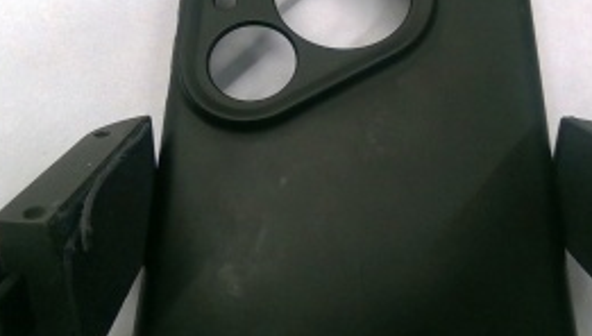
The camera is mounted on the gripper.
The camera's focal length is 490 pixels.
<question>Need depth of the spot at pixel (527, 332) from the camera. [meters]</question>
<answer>roughly 0.080 m</answer>
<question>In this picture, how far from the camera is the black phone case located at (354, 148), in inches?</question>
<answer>roughly 3.4 in</answer>
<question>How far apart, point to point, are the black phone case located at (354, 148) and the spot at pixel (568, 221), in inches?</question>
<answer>roughly 1.5 in</answer>
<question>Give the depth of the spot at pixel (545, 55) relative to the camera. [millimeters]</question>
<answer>roughly 113 mm</answer>
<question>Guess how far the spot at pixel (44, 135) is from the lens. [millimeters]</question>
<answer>roughly 109 mm</answer>
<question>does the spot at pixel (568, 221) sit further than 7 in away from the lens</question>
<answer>no</answer>
